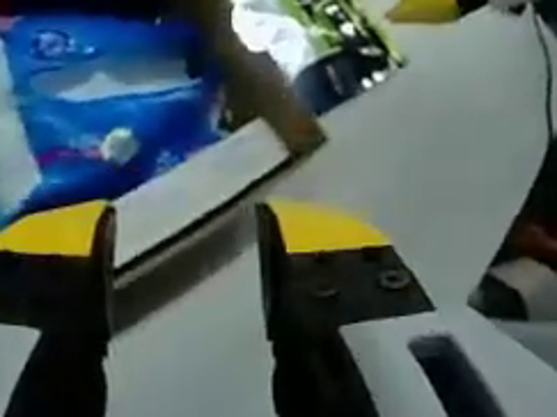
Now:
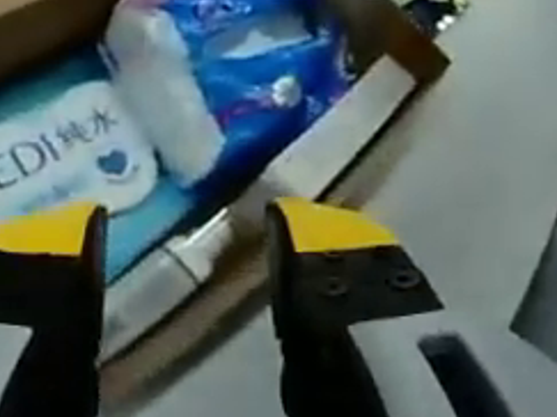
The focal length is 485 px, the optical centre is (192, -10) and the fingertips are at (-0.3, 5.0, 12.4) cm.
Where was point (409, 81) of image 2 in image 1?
[279, 152]
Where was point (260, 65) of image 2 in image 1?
[95, 111]
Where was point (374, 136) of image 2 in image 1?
[222, 206]
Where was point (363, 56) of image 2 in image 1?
[240, 113]
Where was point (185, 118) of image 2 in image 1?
[6, 152]
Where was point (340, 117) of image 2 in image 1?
[183, 180]
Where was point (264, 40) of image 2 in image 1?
[111, 84]
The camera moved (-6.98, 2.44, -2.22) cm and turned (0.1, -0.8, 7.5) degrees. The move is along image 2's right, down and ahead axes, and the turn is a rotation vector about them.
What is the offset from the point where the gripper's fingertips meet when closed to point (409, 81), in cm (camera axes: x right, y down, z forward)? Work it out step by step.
Match in image 1: (279, 152)
Lens distortion: too large to triangulate
Depth by eye ≈ 27.1 cm
Right of the camera ≈ 13.2 cm
Down from the camera ≈ 5.5 cm
From the fingertips = (right, down, depth) - fingertips = (13.2, 5.5, 27.1) - (-0.3, 5.0, 12.4) = (13.5, 0.5, 14.7) cm
Between the fingers? no
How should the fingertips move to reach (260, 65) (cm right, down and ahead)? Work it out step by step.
Match in image 1: (95, 111)
Lens distortion: small
Without the rotation = (95, 111) rotated by (-0.1, 0.8, -7.5) degrees = (119, 123)
Shift in x = 119 - 260 = -141 px
Pixels from centre = 119 - 192 = -73 px
Depth = (focal length * move right - pixels from centre * move ahead) / shift = (485 * (-6.98) - (-73) * (-2.22)) / (-141) = (-3385.3 - 162.06) / (-141) = -3547.36 / (-141) = 25.2 cm
Right of the camera = (x - centre x) * depth / focal length = (260 - 192) * 25.2 / 485 = 3.5 cm
Down from the camera = (y - centre y) * depth / focal length = (65 - (-10)) * 25.2 / 485 = 3.9 cm
From the fingertips = (right, down, depth) - fingertips = (3.5, 3.9, 25.2) - (-0.3, 5.0, 12.4) = (3.8, -1.1, 12.8) cm
Between the fingers? no
